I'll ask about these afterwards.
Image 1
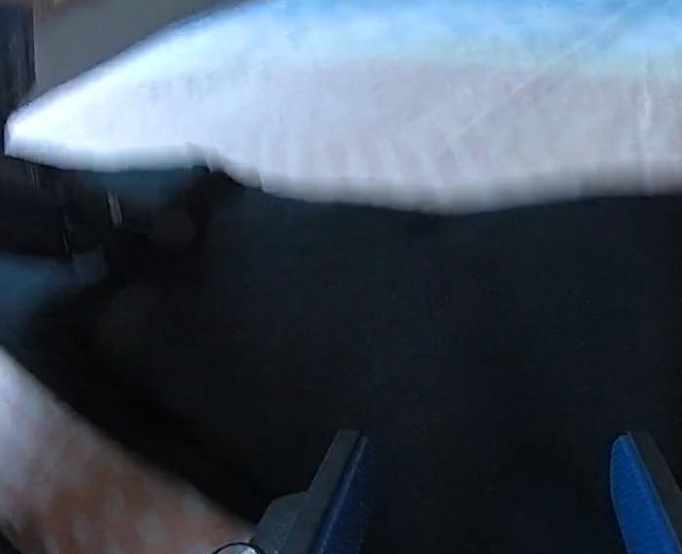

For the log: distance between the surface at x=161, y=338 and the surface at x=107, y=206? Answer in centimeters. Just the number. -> 6.2
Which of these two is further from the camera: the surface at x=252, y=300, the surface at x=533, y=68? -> surface at x=533, y=68
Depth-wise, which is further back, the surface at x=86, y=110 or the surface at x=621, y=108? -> surface at x=86, y=110
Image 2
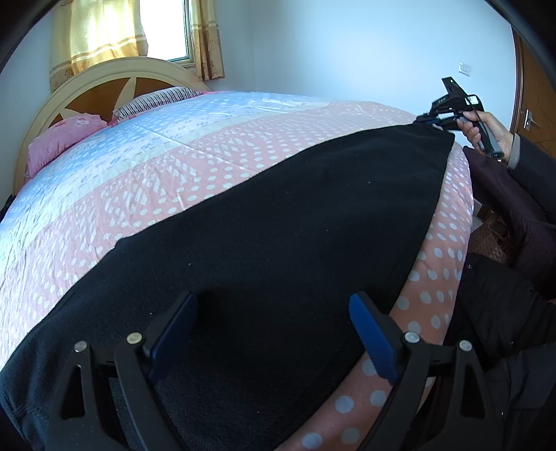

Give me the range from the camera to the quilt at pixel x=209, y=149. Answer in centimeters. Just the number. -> 30.2
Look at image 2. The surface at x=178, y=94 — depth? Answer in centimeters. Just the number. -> 113.7
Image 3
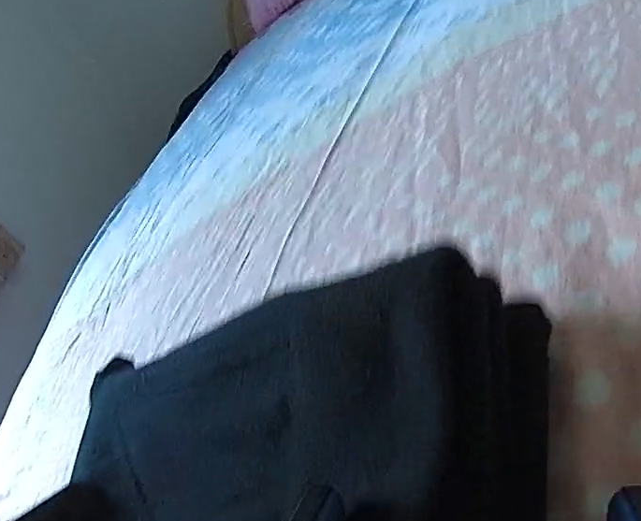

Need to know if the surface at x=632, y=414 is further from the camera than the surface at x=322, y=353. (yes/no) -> no
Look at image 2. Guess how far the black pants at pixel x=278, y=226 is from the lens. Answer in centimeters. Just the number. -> 14.7
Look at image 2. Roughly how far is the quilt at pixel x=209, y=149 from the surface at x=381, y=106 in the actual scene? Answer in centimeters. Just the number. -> 68.1
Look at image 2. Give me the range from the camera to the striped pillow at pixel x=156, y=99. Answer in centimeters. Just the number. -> 106.3
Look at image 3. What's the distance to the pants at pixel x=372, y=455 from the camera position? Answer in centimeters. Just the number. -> 13.0
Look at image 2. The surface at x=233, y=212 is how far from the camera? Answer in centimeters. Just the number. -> 15.8
